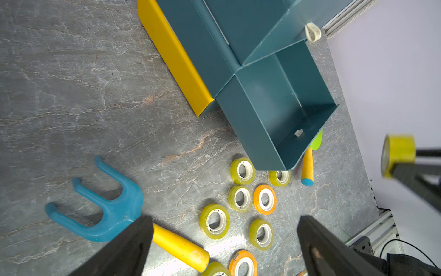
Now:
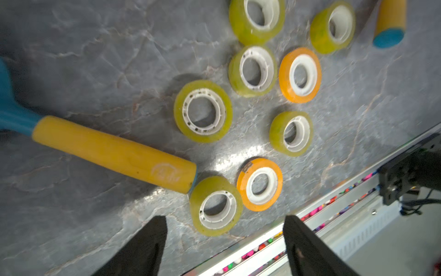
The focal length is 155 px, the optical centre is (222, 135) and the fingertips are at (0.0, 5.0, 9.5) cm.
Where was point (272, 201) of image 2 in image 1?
out of view
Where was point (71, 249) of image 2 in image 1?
out of view
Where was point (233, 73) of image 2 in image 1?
[230, 199]
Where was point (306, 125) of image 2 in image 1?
[269, 229]
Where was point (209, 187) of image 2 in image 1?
[213, 269]
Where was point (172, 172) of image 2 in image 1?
[198, 257]
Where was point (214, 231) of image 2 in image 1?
out of view
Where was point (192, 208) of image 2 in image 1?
out of view
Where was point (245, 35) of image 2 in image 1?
[237, 181]
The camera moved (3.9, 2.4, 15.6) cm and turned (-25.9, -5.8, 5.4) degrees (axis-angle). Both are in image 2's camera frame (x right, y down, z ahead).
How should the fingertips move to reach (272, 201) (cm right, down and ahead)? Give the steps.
In image 1: out of view, so can't triangulate
Depth by eye ≈ 17.5 cm
Right of the camera ≈ 5.6 cm
Down from the camera ≈ 7.0 cm
Offset = (right, down, depth) − fingertips = (5.6, 7.0, 17.5) − (0.0, 5.0, 9.5) = (5.6, 2.0, 8.0) cm
Between the fingers? no
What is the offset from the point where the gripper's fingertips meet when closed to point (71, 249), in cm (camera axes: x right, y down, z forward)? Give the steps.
In image 1: out of view, so can't triangulate
Depth by eye ≈ 12.2 cm
Right of the camera ≈ -12.0 cm
Down from the camera ≈ 8.4 cm
Offset = (right, down, depth) − fingertips = (-12.0, 8.4, 12.2) − (0.0, 5.0, 9.5) = (-12.0, 3.4, 2.7) cm
Between the fingers? no
